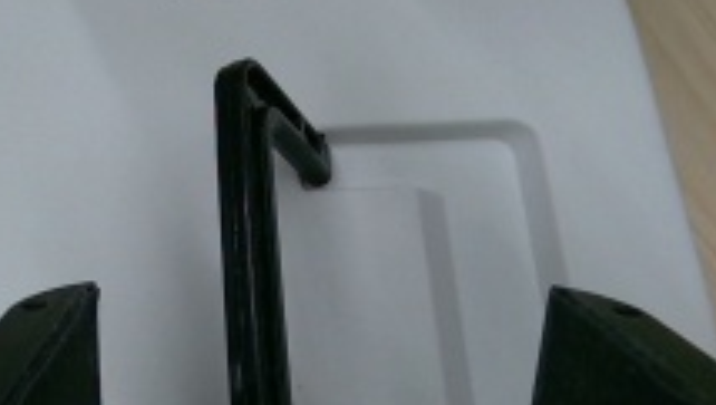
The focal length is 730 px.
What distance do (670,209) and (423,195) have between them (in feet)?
0.20

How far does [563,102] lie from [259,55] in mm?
78

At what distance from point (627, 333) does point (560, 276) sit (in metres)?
0.09

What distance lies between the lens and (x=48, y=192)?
0.545 feet

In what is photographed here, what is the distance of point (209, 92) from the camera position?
0.18 meters

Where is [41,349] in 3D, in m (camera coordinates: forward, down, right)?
(0.076, 0.016, -0.035)

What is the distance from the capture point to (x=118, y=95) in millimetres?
178

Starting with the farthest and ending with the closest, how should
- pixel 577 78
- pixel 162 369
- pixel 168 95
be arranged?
pixel 577 78, pixel 168 95, pixel 162 369

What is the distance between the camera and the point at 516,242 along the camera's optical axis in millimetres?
185

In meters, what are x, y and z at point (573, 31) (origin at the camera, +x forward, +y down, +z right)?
(0.206, -0.044, 0.055)

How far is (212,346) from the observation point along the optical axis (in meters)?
0.16

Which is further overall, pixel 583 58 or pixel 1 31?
pixel 583 58

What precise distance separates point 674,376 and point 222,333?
10.3 centimetres

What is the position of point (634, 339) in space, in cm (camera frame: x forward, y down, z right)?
(8.7, 1.6, 3.1)

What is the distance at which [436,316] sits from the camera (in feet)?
0.57

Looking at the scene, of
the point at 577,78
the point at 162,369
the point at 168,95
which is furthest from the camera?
the point at 577,78

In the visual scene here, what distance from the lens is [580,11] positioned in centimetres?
20.8

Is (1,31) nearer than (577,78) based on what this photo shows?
Yes

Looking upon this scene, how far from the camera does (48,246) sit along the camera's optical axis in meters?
0.16

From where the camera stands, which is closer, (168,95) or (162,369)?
(162,369)

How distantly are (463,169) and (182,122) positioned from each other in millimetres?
71

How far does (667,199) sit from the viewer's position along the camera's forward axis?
0.19m

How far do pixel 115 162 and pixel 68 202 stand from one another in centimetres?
1.5
